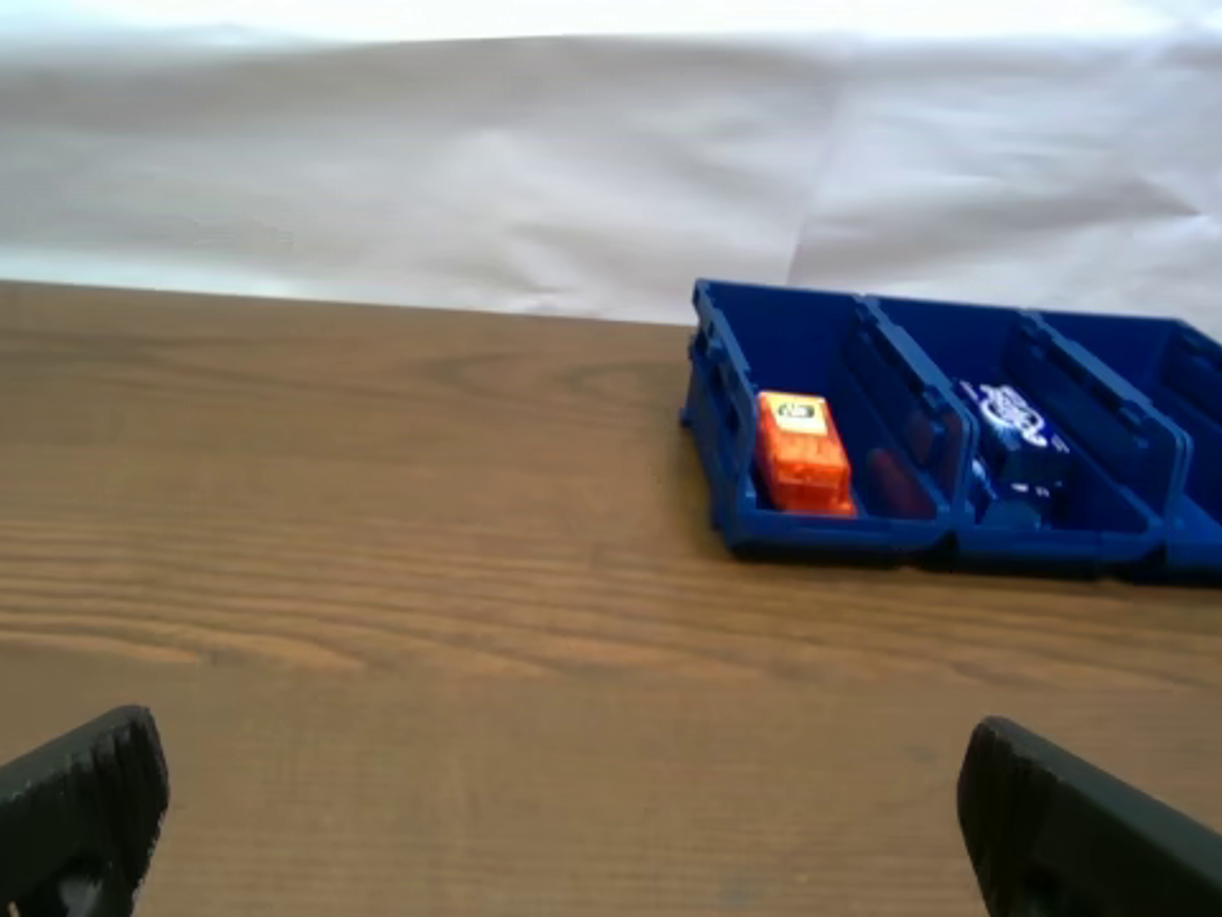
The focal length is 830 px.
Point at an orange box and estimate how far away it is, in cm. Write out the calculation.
Position in the image: (803, 459)
Edges: (757, 454), (846, 454)
Apparent span = 846 - 757 = 89 px
Physical span ~ 4.3 cm
Depth = focal length * physical span / apparent span = 830 * 4.3 / 89 = 40.1 cm
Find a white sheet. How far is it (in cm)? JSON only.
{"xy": [1085, 154], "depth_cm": 55.3}
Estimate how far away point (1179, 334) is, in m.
0.475
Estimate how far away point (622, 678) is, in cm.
32.7
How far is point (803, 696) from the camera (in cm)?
32.7
